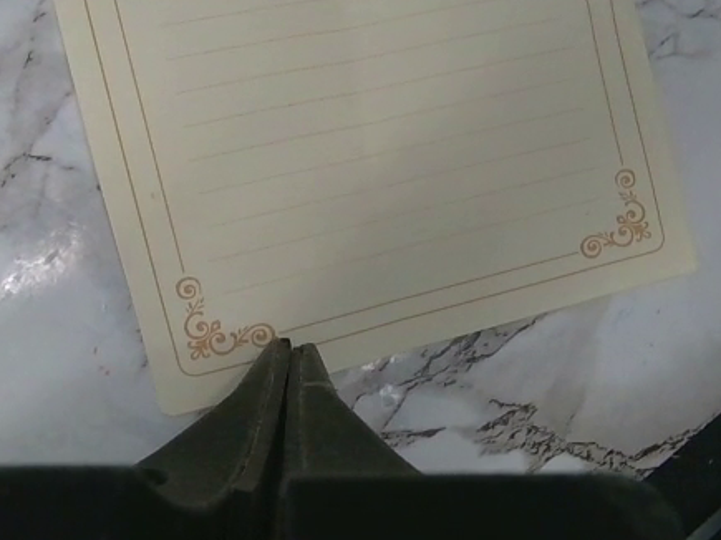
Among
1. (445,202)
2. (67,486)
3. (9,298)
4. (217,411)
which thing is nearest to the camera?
(67,486)

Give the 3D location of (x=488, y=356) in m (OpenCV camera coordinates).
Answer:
(0.033, 0.022, 0.170)

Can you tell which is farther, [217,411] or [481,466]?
[481,466]

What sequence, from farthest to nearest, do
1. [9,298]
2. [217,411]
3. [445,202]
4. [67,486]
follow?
[445,202], [9,298], [217,411], [67,486]

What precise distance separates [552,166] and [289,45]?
0.246 ft

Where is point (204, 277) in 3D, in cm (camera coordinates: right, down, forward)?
(-3.7, 0.2, 15.2)

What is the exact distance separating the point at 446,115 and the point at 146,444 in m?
0.11

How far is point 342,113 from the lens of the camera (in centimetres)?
16.1

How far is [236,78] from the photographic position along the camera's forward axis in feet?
0.51

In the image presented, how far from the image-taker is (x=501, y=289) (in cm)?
17.1

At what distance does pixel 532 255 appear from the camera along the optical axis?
0.17m

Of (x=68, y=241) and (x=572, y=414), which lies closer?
(x=68, y=241)

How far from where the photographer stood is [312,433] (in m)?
0.09

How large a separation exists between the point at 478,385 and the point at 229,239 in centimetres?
7.3

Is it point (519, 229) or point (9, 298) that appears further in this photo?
point (519, 229)

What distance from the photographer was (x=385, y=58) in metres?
0.16

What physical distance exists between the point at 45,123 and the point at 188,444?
95mm

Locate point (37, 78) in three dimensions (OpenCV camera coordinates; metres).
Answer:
(-0.074, -0.044, 0.144)

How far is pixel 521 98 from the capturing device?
17.2cm

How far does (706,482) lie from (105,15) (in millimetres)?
201

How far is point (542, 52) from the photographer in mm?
173

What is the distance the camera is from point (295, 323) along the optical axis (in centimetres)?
15.8
